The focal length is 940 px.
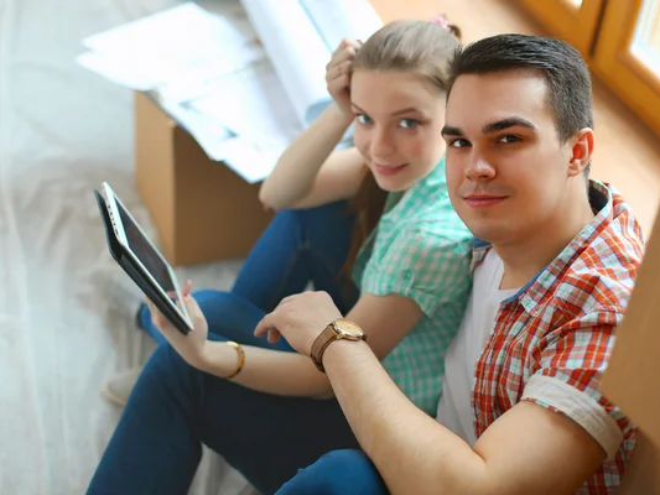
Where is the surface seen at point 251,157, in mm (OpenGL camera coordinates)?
(-137, 158, -1659)

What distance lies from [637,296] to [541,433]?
0.22 metres

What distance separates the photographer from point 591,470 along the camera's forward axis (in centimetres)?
85

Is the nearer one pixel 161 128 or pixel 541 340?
pixel 541 340

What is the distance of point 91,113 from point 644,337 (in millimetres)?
1961

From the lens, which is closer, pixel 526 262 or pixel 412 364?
pixel 526 262

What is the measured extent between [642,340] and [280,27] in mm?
1240

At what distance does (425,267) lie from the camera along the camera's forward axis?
1.16 metres

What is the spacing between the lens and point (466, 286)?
118 centimetres

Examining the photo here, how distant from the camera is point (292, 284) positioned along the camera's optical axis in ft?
5.12

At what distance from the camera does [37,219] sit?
204cm

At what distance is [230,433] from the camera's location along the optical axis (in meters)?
1.26

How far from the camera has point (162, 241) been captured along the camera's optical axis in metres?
1.99

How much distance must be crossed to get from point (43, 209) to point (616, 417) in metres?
1.53

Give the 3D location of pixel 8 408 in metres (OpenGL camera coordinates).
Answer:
(-0.55, -0.28, -1.60)

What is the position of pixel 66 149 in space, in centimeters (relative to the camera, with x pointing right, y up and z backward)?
(-63, 24, -226)

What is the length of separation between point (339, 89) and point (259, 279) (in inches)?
14.5

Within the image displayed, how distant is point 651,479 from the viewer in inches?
32.0

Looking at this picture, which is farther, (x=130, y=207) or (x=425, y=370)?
(x=130, y=207)

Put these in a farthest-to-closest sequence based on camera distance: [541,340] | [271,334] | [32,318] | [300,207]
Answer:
[32,318]
[300,207]
[271,334]
[541,340]

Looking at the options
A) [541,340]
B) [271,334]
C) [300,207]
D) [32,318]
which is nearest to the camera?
[541,340]

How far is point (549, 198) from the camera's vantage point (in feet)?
3.14

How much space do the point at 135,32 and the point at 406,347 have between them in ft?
3.36
